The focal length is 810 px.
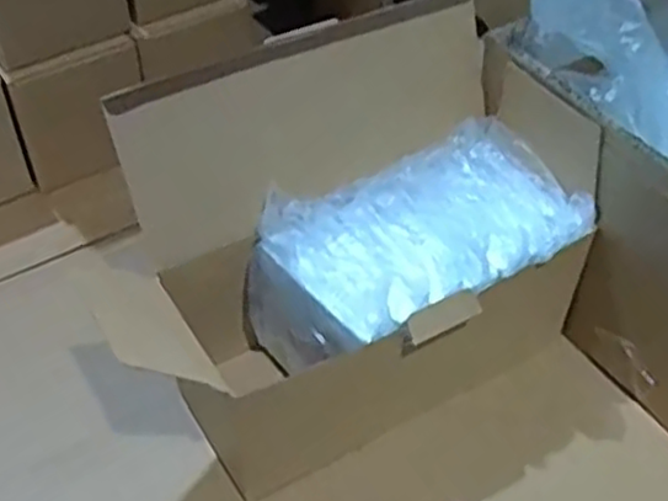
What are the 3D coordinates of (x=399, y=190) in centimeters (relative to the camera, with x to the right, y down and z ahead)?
(3.5, -3.3, 44.6)

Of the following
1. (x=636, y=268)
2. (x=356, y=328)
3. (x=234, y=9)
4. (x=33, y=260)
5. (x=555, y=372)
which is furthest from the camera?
(x=234, y=9)

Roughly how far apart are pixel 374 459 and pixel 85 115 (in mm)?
320

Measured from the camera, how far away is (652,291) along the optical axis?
426 millimetres

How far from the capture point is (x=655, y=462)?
438 millimetres

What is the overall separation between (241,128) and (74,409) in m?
0.193

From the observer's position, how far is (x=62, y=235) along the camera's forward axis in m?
0.554

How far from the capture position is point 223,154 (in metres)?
0.424

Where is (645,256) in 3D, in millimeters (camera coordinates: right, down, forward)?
(159, 3, 420)

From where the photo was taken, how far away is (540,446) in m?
0.445

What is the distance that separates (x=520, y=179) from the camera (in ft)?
1.459

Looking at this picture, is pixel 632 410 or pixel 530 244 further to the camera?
pixel 632 410

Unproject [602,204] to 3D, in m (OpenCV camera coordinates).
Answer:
(0.138, -0.023, 0.424)

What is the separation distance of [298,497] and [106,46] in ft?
1.095

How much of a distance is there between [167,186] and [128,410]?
0.139 m

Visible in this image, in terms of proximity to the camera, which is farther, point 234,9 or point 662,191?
point 234,9

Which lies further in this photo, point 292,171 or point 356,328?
point 292,171

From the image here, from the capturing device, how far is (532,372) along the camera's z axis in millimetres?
478

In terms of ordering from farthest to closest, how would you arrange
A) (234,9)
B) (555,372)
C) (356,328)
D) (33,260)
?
(234,9)
(33,260)
(555,372)
(356,328)

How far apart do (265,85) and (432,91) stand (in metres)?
0.105

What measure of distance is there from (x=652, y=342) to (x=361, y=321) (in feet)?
0.563

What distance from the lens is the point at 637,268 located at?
42.8cm

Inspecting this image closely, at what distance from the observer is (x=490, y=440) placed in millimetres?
446
